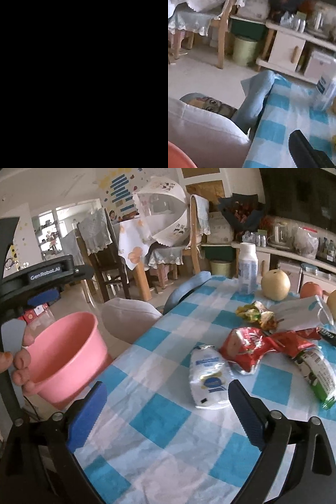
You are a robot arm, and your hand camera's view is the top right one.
Measured from the camera, the spot at (293, 0) sits behind the white cushion at (192, 125) by 96.7 cm.
The depth at the spot at (235, 149) is 29.6 cm.
The direct distance between the spot at (176, 39) and the white cushion at (192, 125) works out to 137.8 cm.
The spot at (235, 149) and the spot at (224, 144) are 2.0 cm apart.
